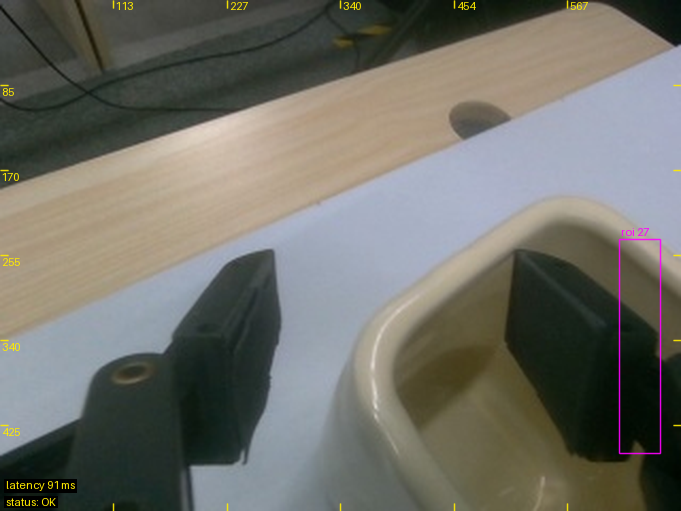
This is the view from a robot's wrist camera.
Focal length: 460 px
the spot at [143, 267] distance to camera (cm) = 23.2
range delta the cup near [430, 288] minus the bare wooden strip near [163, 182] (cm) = -16.6
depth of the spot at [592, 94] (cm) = 32.3
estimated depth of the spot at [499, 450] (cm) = 18.2
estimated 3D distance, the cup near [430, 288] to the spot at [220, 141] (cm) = 22.3
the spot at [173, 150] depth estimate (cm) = 27.6
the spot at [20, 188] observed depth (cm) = 24.9
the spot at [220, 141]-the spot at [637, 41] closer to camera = spot at [220, 141]
